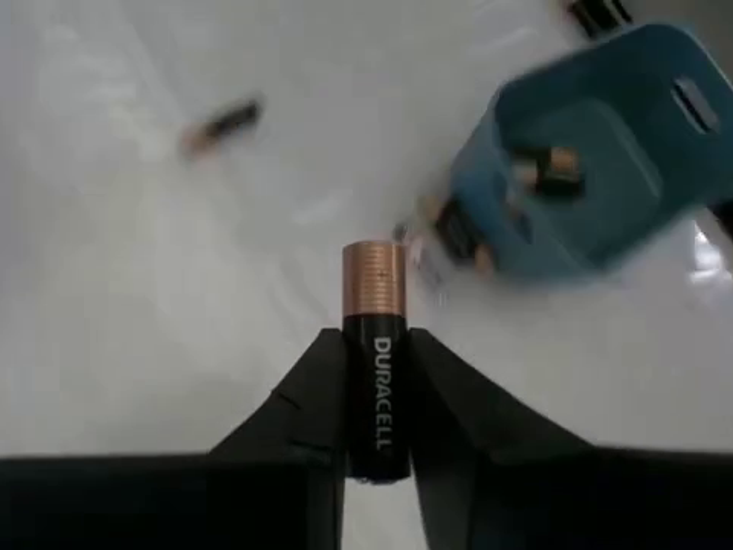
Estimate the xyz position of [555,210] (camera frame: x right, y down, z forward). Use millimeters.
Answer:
(109, -38, 295)

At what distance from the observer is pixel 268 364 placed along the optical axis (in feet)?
0.75

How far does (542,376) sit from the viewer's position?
27.2 centimetres

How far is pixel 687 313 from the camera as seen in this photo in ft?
1.03

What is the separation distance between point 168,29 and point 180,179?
8.6 cm

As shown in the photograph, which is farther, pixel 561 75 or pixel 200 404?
pixel 561 75

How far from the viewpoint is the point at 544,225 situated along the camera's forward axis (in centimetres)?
22.5

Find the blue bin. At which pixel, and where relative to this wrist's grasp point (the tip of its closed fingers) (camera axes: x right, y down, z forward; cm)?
(605, 153), offset (14.5, -9.4, 20.6)

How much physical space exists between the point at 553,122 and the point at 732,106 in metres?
0.09

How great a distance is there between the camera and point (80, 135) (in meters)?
0.23

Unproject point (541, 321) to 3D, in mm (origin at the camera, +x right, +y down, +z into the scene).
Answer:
(96, 26, 279)

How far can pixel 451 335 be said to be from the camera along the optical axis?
260 mm

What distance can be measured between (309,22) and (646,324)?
264 mm

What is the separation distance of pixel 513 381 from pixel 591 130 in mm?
165

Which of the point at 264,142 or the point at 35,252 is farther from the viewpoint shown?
the point at 264,142

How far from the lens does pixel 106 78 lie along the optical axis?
23.5 cm

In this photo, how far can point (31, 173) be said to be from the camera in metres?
0.21

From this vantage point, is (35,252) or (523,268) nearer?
(35,252)
